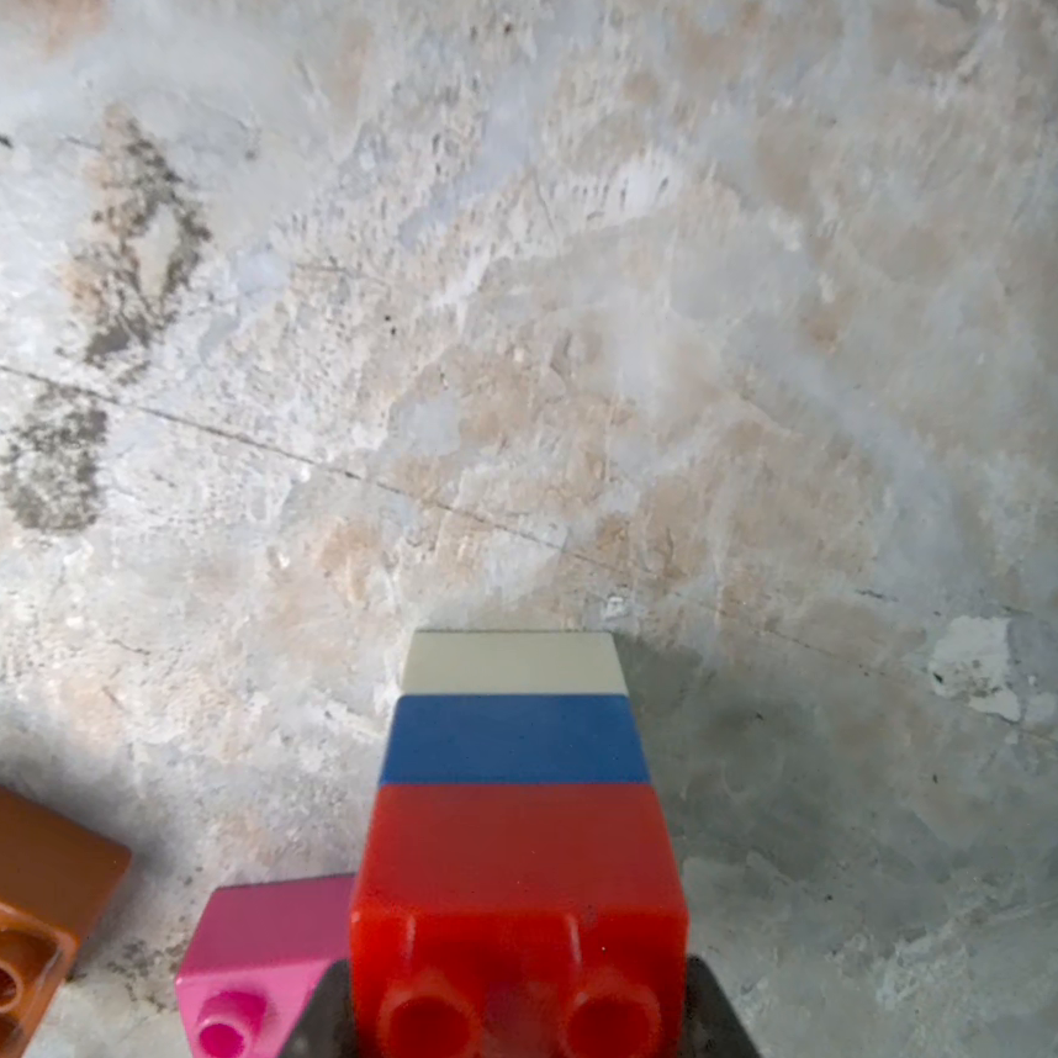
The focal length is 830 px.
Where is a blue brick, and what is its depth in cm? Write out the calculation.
Pixel: (459, 740)
Opposite edges: (390, 739), (639, 739)
Size in the image = 639 - 390 = 249 px
Real size ~ 3.1 cm
Depth = focal length * real size / size in the image = 830 * 3.1 / 249 = 10.3 cm
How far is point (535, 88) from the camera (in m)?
0.107
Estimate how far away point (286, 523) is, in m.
0.124
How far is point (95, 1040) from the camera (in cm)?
15.3
